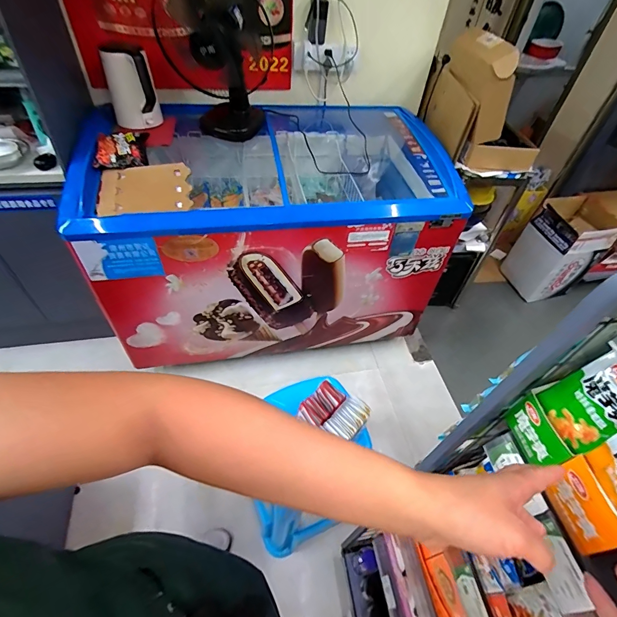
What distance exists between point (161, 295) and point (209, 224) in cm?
33.9

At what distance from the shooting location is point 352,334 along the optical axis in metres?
1.618

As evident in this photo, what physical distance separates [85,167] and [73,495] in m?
1.073

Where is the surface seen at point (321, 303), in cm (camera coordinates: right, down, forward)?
(5.2, -2.1, 141.0)

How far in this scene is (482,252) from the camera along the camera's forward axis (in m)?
1.700

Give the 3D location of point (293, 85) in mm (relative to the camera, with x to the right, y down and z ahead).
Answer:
(-59, -887, 1400)

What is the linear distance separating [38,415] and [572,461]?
1.453 feet

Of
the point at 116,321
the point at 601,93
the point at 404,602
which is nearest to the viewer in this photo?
the point at 404,602

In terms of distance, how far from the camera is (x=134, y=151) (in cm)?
112.8

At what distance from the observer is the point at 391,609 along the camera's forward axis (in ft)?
2.824

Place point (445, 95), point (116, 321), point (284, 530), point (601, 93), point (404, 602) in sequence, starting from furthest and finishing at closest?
point (601, 93), point (445, 95), point (116, 321), point (284, 530), point (404, 602)

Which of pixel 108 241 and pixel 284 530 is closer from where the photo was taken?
pixel 108 241

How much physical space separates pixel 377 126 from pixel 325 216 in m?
0.729

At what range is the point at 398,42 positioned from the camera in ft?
4.783

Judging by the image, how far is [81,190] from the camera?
3.566 feet

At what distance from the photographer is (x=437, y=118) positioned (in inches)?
56.44

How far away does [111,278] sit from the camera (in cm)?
111.5

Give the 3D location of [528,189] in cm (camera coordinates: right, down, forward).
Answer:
(136.8, -74.6, 219.1)

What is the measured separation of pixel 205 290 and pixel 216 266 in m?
0.122

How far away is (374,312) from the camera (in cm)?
152.4

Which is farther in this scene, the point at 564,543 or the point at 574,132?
the point at 574,132

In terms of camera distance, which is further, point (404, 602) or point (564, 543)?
point (404, 602)

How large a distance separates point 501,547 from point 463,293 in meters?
1.938
